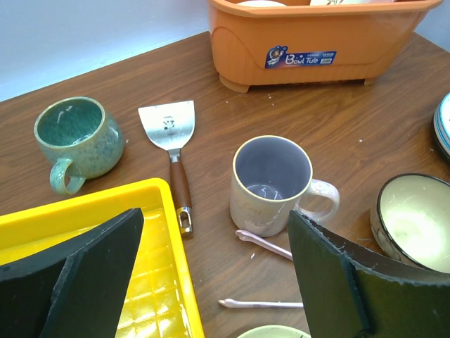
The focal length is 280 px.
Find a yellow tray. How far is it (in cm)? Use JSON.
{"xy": [159, 306], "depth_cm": 32.1}
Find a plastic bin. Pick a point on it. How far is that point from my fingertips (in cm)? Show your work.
Where the fingertips would meet: pixel (214, 216), depth: about 14.8 cm
Plastic bin: pixel (299, 42), depth: about 42.4 cm
Ahead = object depth - fingertip depth = 42.4 - 14.8 = 27.6 cm
Right of the fingertips: about 11.7 cm
Down from the fingertips: about -22.4 cm
Distance = sqrt(ahead^2 + right^2 + down^2) = sqrt(27.6^2 + 11.7^2 + (-22.4)^2) = 37.4 cm
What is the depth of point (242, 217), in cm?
33.6
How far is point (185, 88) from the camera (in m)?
0.52
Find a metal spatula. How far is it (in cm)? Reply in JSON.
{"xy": [169, 123], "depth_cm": 44.8}
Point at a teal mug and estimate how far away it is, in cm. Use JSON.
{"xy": [89, 151], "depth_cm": 35.7}
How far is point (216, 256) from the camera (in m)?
0.36
